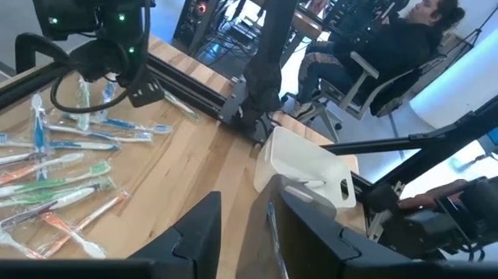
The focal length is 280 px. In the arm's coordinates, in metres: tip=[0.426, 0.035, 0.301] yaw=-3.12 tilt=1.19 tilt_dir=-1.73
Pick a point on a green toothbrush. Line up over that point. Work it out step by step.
Green toothbrush: at (100, 169)
Where the gripper would land: below the picture
Error right in the picture ~ -0.100 m
Error up in the picture ~ 0.223 m
Picture right, in the arm's axes = (cos(yaw), sin(yaw)) = (cos(-3.12), sin(-3.12)) = (-1.000, -0.022)
Picture up, in the arm's axes = (-sin(yaw), cos(yaw)) = (0.022, -1.000)
Move = error right * picture right + error up * picture up = -0.100 * (-1.000, -0.022) + 0.223 * (0.022, -1.000) = (0.105, -0.221) m
Target = tip + move = (0.426, 0.035) + (0.105, -0.221) = (0.531, -0.186) m
Distance to move = sqrt(0.105**2 + (-0.221)**2) = 0.245 m
Lined up before moving (within 0.02 m)? 0.245 >= 0.02, so no
